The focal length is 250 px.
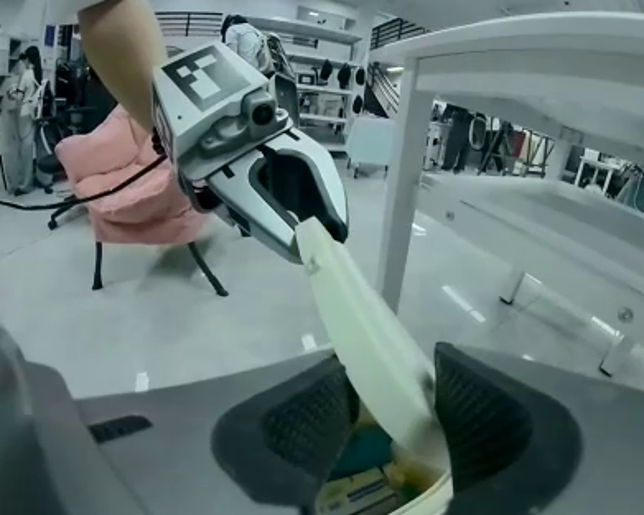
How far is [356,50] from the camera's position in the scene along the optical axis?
3.046 m

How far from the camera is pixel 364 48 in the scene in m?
3.016

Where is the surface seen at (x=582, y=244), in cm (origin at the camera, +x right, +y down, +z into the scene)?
(27.1, -0.5, 17.1)

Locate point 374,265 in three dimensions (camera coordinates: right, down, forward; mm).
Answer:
(259, 44, 1228)

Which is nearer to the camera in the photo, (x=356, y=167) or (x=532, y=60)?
(x=532, y=60)

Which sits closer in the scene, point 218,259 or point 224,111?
point 224,111

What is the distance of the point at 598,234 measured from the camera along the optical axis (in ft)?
0.616

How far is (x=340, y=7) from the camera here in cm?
305.6

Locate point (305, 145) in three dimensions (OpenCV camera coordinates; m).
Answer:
(-0.018, -0.100, 0.217)

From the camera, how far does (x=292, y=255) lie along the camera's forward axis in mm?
179

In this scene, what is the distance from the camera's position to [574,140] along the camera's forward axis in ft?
1.553

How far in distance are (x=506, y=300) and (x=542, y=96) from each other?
1045 mm

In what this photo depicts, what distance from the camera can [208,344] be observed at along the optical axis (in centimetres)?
83.4

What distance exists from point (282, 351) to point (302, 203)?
682 millimetres

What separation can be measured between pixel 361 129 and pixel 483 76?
245.5 centimetres

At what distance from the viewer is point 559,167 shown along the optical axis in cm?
54.9

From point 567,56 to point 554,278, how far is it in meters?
0.227

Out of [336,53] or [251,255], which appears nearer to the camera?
[251,255]

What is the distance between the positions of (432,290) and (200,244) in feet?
3.966

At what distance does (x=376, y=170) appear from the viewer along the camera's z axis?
3125mm

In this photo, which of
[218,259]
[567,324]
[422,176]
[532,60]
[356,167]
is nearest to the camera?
[532,60]

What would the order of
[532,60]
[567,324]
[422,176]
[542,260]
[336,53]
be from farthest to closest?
[336,53], [567,324], [422,176], [542,260], [532,60]

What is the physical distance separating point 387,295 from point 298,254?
1.258 feet
